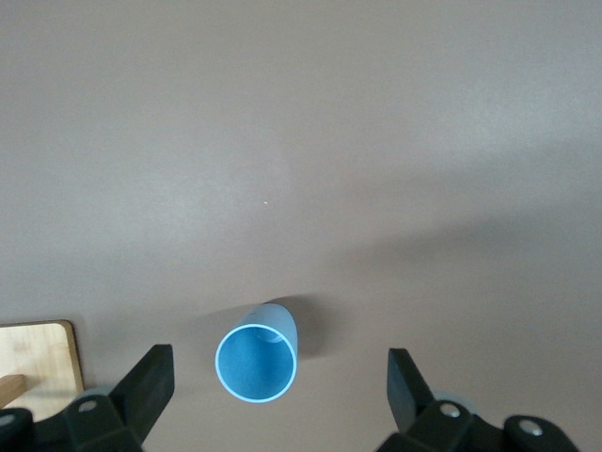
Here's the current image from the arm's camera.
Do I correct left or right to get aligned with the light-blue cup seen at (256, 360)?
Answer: left
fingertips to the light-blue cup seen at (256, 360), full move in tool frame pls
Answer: left 45 mm; down 108 mm; forward 243 mm
